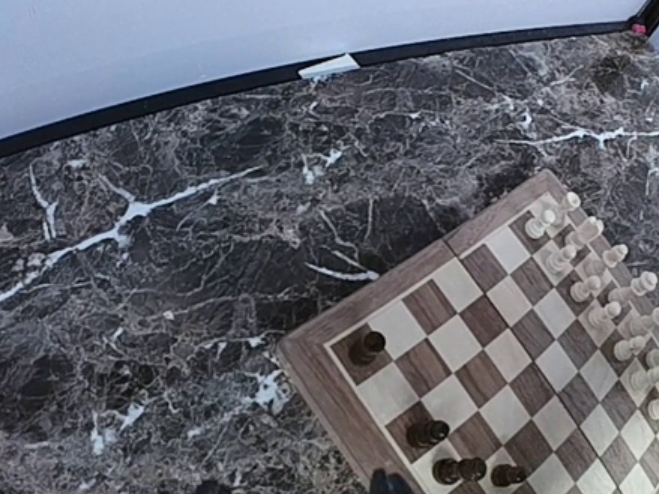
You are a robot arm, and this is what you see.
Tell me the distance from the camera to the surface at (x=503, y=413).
Roughly 12.8 inches.
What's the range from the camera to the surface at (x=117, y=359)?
Roughly 12.4 inches.
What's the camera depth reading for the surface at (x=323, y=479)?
Roughly 12.2 inches.
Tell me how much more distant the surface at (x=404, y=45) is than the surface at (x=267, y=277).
Roughly 6.1 inches.
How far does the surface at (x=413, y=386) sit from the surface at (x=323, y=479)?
Roughly 3.3 inches.
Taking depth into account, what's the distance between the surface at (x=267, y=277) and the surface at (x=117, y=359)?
Roughly 4.7 inches.
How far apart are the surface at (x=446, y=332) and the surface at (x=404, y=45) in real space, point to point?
Roughly 12.7 inches.
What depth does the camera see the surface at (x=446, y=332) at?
Roughly 13.5 inches.
